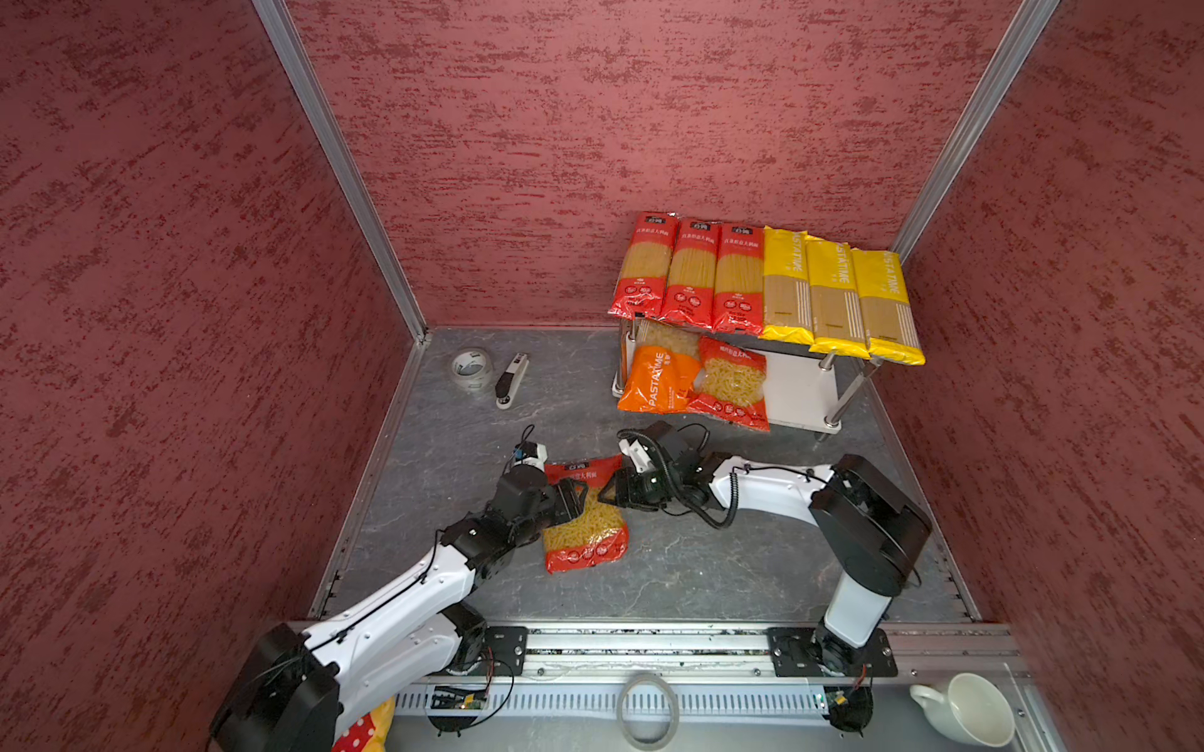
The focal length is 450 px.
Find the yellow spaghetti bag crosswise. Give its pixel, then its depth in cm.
(788, 294), 78.0 cm
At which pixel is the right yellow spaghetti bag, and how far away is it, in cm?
(889, 323), 73.6 cm
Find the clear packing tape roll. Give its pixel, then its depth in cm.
(471, 367), 114.2 cm
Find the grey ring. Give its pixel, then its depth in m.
(663, 680), 0.742 m
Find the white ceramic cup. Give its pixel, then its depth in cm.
(968, 707), 70.5 cm
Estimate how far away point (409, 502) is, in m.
0.923
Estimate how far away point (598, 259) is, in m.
1.077
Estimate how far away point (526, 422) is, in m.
1.059
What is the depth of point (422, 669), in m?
0.588
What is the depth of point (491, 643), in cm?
75.4
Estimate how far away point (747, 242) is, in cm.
85.7
